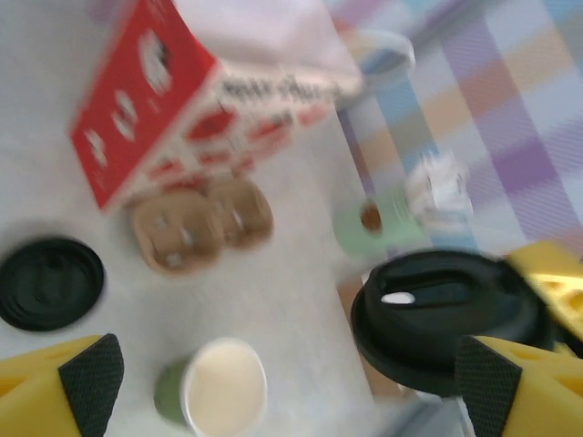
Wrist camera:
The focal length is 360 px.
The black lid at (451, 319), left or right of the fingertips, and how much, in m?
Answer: 0.066 m to the right
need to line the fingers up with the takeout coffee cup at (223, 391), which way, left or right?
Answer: left
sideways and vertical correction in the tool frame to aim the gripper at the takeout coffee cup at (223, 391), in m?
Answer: 0.066 m to the left; 0.253 m down
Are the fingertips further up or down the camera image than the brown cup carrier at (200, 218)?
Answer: down
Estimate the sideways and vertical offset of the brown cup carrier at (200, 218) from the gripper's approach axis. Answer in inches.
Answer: 4.4 in to the left; 5.1 in down
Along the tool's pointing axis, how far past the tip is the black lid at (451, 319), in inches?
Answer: approx. 1.7 in
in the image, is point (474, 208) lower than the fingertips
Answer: no
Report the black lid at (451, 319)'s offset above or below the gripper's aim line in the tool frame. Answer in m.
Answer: 0.027 m down
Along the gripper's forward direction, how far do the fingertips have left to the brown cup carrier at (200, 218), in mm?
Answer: approx. 350 mm
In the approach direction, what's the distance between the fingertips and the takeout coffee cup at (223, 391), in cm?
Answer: approx. 18.8 cm
